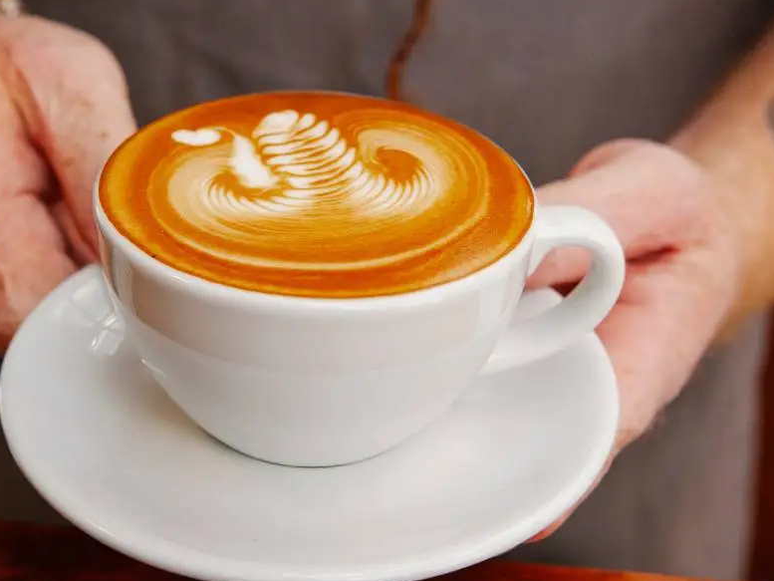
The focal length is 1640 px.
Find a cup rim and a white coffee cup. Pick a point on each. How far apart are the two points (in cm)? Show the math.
Cup rim: pixel (312, 301), depth ≈ 36.9 cm
White coffee cup: pixel (349, 344), depth ≈ 37.4 cm
Difference in the image plane ≈ 1.3 cm
Depth difference = 37.4 − 36.9 = 0.5 cm
Straight-line distance = √(difference in the image plane² + depth difference²) = √(1.3² + 0.5²) = 1.4 cm
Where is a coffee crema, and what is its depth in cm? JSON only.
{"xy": [317, 195], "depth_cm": 41.4}
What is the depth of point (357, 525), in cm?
38.9
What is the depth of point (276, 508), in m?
0.395
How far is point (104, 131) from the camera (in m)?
0.474
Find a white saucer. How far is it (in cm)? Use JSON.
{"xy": [271, 505], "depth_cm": 39.6}
